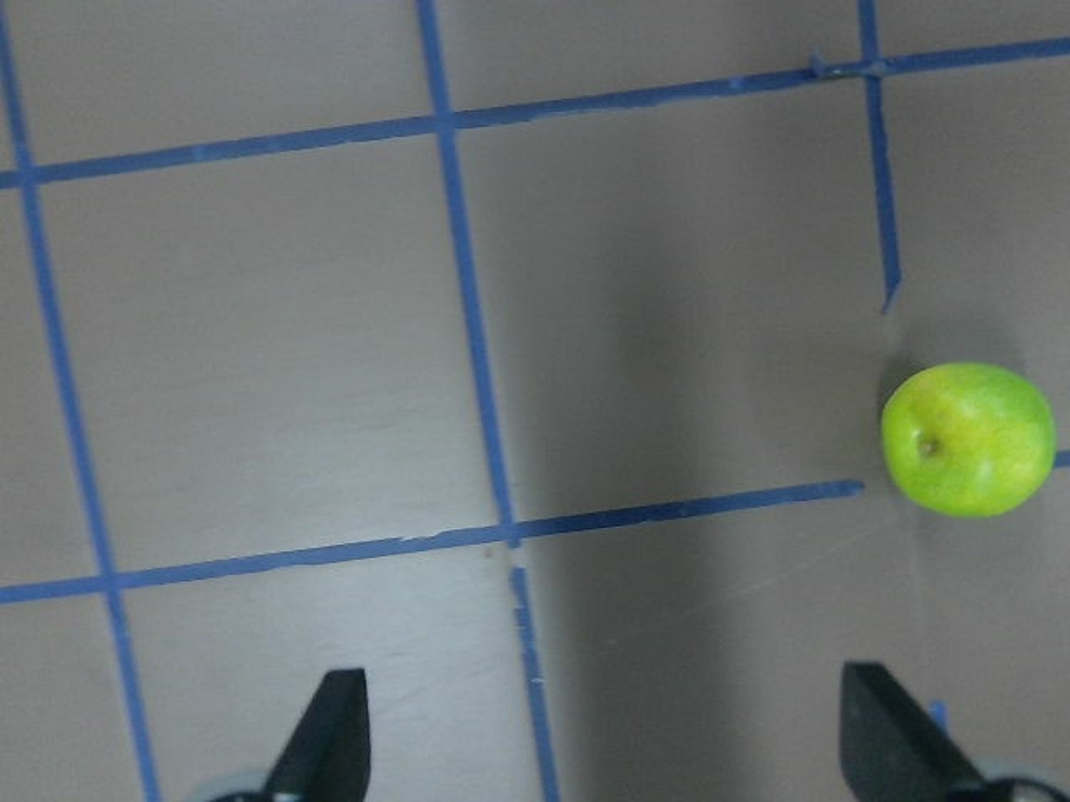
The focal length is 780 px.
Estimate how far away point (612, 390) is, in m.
0.450
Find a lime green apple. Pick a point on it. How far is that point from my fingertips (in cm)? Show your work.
Where the fingertips would meet: pixel (599, 682), depth ~ 16.0 cm
Lime green apple: pixel (967, 430), depth ~ 40.3 cm
Forward = object depth - fingertip depth = 40.3 - 16.0 = 24.3 cm
Right of the fingertips ~ 21.0 cm
Down from the fingertips ~ -4.4 cm
Straight-line distance = sqrt(forward**2 + right**2 + down**2) = sqrt(24.3**2 + 21.0**2 + (-4.4)**2) = 32.4 cm
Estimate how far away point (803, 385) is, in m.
0.452
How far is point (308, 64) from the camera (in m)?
0.433
